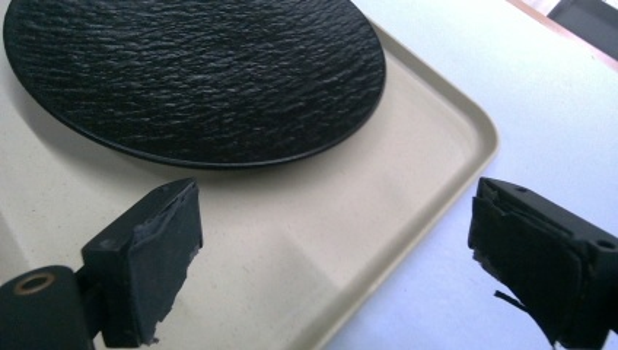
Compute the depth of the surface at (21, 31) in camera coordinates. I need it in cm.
15.7 centimeters
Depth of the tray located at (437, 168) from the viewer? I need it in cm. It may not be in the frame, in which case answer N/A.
20.0 centimeters
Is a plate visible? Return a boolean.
True
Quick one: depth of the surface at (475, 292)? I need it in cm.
16.2 centimeters
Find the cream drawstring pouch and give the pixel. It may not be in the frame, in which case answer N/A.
N/A
